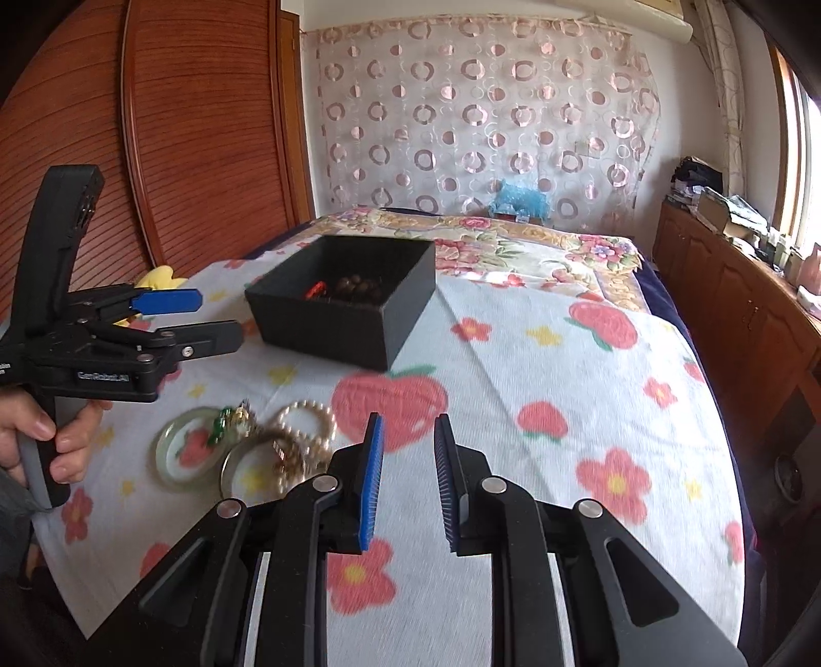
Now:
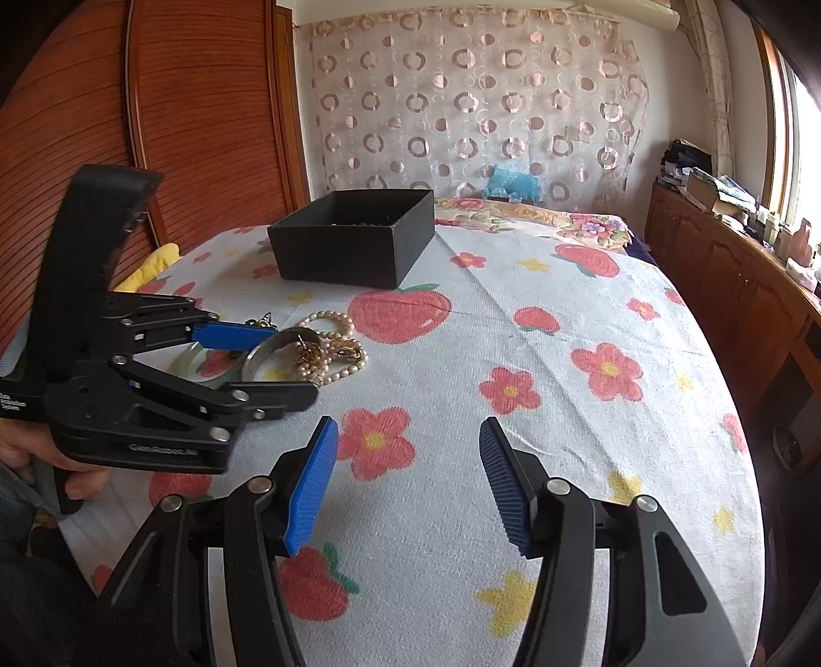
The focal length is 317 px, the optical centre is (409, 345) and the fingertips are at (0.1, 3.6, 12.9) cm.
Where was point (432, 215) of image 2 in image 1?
[433, 264]
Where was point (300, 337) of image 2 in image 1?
[277, 444]
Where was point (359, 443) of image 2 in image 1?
[339, 574]
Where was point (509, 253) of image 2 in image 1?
[518, 318]
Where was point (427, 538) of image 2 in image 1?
out of view
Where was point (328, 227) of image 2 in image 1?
[310, 301]
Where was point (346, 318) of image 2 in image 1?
[329, 413]
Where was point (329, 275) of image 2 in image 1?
[313, 349]
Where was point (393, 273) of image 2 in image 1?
[383, 357]
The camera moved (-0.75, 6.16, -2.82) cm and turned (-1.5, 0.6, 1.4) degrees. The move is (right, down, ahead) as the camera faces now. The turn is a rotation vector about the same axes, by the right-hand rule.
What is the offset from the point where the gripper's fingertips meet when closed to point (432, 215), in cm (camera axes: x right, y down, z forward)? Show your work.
Same point in image 1: (433, 264)
Lens distortion: too large to triangulate
Estimated depth ≈ 32.4 cm
Right of the camera ≈ 2.5 cm
Down from the camera ≈ -14.2 cm
Offset = (right, down, depth) - fingertips = (2.5, -14.2, 32.4) - (0.1, 3.6, 12.9) = (2.4, -17.8, 19.5) cm
Is that point where the fingertips would close? no
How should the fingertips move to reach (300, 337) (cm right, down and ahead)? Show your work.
Same point in image 1: (277, 444)
Lens distortion: too large to triangulate
Estimated depth ≈ 20.3 cm
Right of the camera ≈ -7.2 cm
Down from the camera ≈ -0.5 cm
Offset = (right, down, depth) - fingertips = (-7.2, -0.5, 20.3) - (0.1, 3.6, 12.9) = (-7.3, -4.1, 7.4) cm
Is that point where the fingertips would close? no
